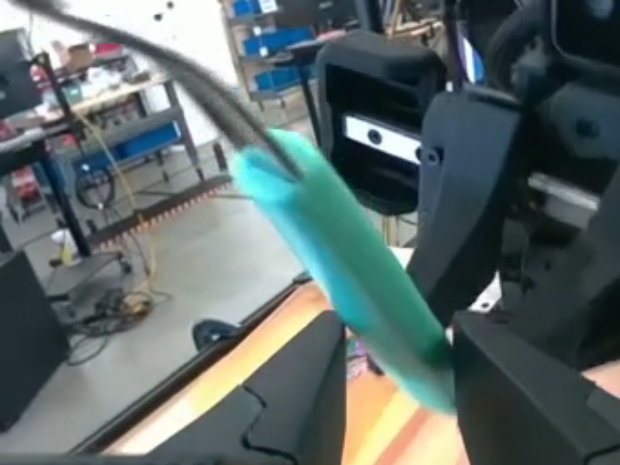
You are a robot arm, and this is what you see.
Of the teal handle seen at (387, 336) and the point at (504, 383), the camera is farther from the teal handle seen at (387, 336).
Of the point at (546, 190) and the point at (31, 398), the one farther from the camera is the point at (31, 398).
The range from the camera to the point at (602, 299) is 12.9 cm.
The camera is separated from the point at (135, 267) by 403.3 cm.
Comparing the point at (48, 252) with the point at (334, 206), the object at greater depth is the point at (48, 252).
Taking depth into account, the teal handle seen at (387, 336) and the point at (334, 206) are 2.8 cm apart.
